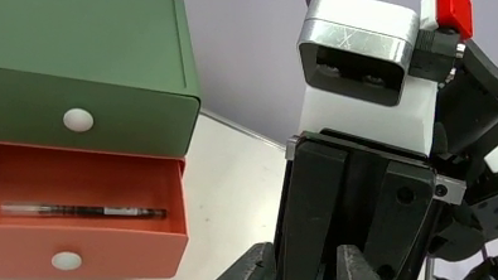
On which side, left or right, of the fingers is the green top drawer at pixel 63,52? -> Left.
What is the forward (approach-axis) distance from the jaw tips to the green top drawer at pixel 63,52? -> 10.0 inches.
